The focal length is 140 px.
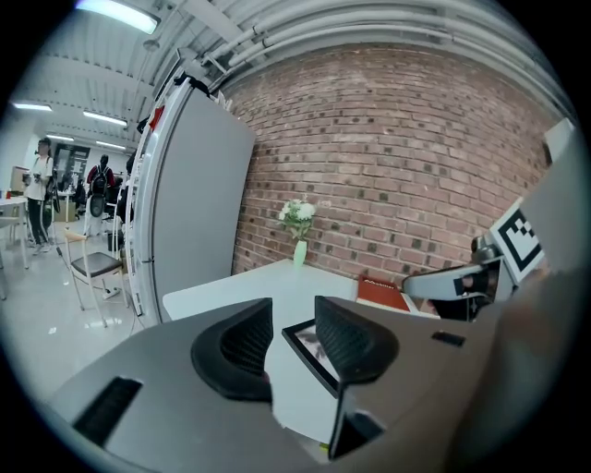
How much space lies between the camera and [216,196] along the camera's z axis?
2.230 feet

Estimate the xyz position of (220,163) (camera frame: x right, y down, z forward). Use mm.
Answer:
(-386, -366, 645)

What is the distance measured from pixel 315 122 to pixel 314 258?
30.65 inches

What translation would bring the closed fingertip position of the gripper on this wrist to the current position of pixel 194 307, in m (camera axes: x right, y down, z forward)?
(-0.219, 0.105, 0.130)

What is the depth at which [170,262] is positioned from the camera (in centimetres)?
51.8

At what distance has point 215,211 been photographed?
2.278 ft

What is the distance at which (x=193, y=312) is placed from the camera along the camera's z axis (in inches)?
8.78

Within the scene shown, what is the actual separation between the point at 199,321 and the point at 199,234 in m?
0.71

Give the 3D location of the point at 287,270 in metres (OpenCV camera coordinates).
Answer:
(-0.024, 0.161, 0.588)

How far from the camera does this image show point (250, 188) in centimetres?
90.1

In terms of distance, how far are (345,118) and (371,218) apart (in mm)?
562

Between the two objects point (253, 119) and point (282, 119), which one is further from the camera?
point (253, 119)

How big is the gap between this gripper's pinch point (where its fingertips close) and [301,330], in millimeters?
189

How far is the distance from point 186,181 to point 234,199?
0.30 meters

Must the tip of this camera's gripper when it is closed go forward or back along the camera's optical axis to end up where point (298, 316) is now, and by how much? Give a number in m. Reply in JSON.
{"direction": "forward", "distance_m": 0.191}

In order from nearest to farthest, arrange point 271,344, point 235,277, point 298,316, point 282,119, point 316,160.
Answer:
point 271,344 → point 298,316 → point 235,277 → point 316,160 → point 282,119

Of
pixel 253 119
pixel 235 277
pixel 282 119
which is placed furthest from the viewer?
pixel 253 119

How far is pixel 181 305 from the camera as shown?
0.23 m

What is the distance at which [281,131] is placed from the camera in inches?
31.17

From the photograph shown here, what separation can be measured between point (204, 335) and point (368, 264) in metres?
0.66

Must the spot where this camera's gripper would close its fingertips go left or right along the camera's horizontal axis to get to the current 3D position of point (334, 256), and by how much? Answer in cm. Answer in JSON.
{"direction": "right", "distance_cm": 19.3}

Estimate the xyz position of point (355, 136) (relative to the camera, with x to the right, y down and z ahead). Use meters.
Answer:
(0.315, -0.493, 0.590)

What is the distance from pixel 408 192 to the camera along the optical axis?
493 mm

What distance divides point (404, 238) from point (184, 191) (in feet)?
3.25

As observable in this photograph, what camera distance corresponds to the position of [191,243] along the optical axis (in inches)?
23.84

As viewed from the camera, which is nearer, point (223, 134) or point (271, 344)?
point (271, 344)

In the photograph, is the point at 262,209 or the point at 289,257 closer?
the point at 289,257
